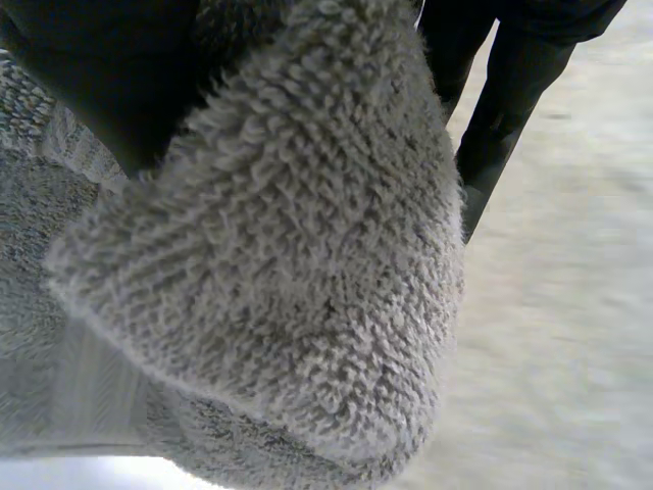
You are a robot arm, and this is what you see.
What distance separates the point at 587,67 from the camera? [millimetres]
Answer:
Roughly 538 mm from the viewpoint.
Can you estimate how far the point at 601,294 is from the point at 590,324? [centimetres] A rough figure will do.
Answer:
About 4 cm apart.
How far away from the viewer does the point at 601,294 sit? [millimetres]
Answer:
Looks like 487 mm.
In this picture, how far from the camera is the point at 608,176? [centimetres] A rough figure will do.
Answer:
It's roughly 51 cm from the lens.
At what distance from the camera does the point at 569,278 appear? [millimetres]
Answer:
I'd say 497 mm.
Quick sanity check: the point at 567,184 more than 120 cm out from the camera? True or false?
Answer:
False.
